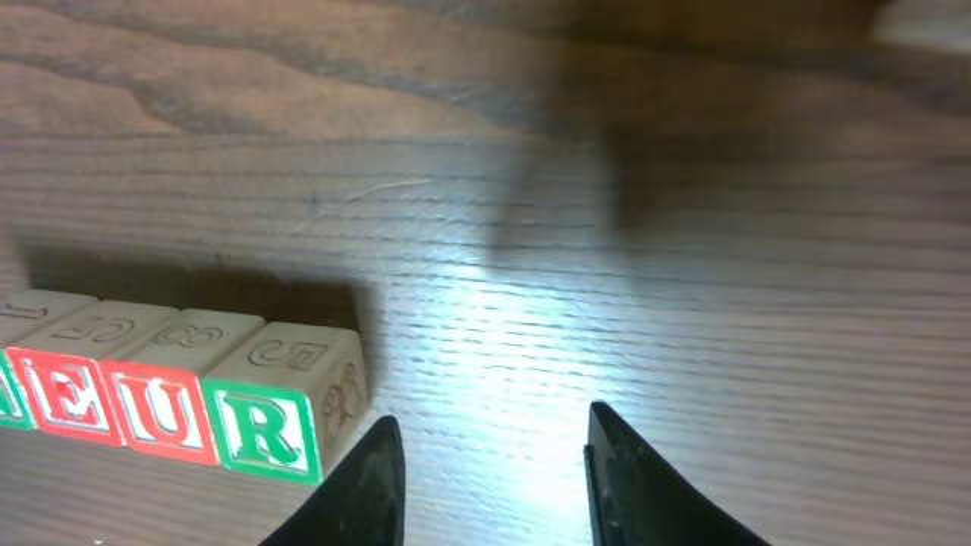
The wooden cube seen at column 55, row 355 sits 118 mm from the gripper's fingertips.
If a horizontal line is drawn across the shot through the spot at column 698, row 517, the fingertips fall above it.
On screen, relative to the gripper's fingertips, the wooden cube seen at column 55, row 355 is higher.
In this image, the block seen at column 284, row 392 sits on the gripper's left.
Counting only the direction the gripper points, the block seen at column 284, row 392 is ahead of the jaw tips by 22 mm.
